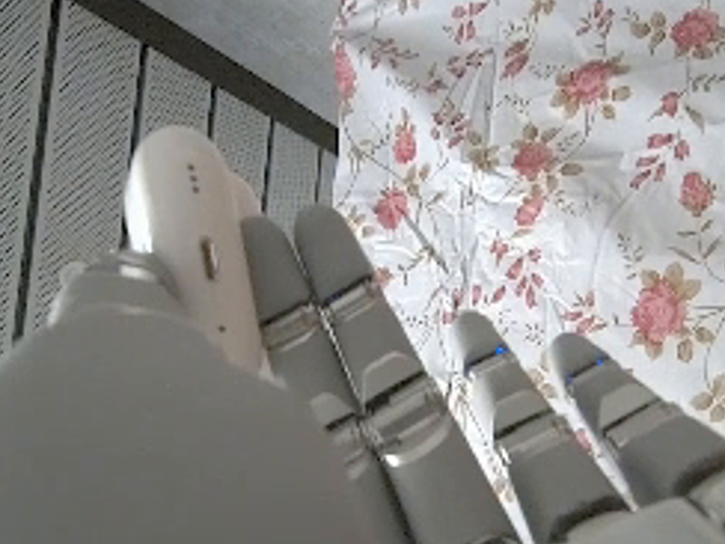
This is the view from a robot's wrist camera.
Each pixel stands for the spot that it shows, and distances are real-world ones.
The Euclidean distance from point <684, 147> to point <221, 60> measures 4 ft.
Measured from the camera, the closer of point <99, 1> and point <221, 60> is point <99, 1>.
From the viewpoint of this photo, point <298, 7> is 5 ft away.
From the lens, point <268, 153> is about 6 ft away.
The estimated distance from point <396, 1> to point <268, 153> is 3 ft.
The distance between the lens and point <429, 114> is 3 ft.
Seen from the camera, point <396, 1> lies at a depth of 4 ft.
